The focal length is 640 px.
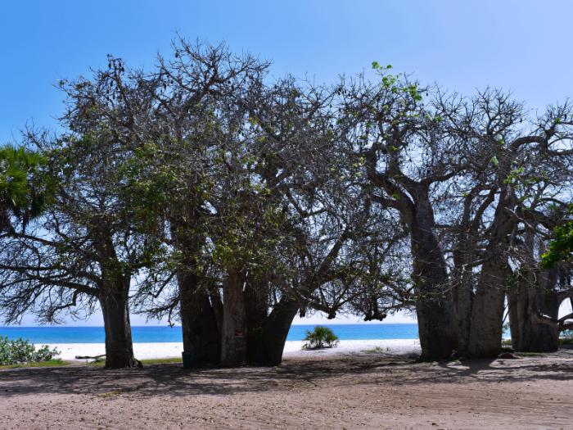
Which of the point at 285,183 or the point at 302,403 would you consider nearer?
the point at 302,403

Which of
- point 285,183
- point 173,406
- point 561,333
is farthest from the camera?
point 561,333

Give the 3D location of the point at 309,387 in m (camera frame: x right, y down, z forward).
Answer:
(0.42, 3.19, 11.84)

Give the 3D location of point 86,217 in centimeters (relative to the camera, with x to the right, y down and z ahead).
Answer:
(-385, 5, 1227)

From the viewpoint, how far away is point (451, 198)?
17.0m

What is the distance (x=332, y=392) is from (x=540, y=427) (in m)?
4.27

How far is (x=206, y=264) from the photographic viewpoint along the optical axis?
11.9m

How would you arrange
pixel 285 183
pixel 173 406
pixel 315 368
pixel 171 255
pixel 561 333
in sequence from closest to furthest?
pixel 173 406
pixel 171 255
pixel 285 183
pixel 315 368
pixel 561 333

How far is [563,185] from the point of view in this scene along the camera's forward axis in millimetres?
14047

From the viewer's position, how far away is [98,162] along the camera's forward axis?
13.1 metres

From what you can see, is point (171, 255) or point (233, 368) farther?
point (233, 368)

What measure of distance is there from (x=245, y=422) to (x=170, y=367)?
10326mm

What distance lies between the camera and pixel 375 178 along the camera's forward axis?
15.8 metres

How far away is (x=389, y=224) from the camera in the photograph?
15.2 m

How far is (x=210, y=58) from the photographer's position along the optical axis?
1470cm

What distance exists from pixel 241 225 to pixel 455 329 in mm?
7938

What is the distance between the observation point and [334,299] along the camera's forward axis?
1492 cm

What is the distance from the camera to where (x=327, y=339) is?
2858 cm

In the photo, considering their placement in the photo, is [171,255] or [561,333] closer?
[171,255]

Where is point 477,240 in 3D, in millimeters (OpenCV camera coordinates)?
(4369, 580, 14570)

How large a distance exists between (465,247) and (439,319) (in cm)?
271

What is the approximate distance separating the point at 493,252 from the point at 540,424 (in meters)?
7.68

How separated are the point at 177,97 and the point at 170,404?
7.94 meters
